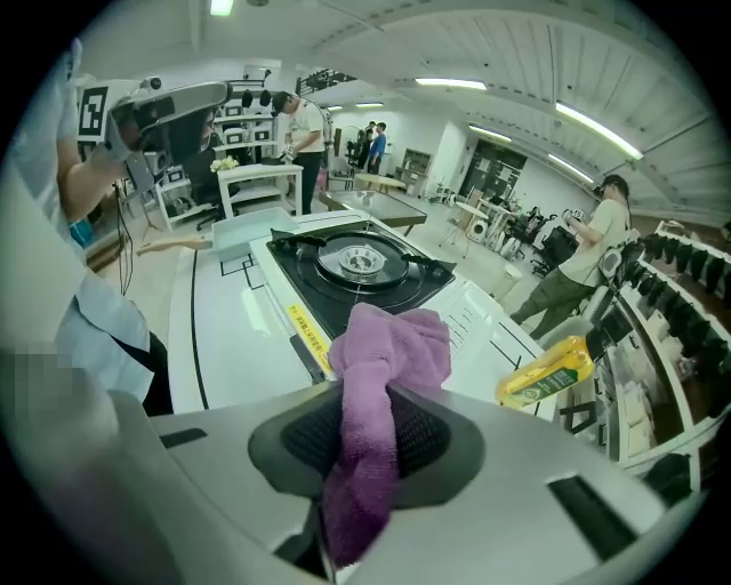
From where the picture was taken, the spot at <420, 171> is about 4.33 m away.
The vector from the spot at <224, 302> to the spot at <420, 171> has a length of 5.77 m.
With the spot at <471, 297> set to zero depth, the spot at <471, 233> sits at 2.81 m.
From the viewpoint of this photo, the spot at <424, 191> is 4.59 m away.
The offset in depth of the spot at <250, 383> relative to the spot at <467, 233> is -2.93 m.
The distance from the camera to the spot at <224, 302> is 0.25 m.
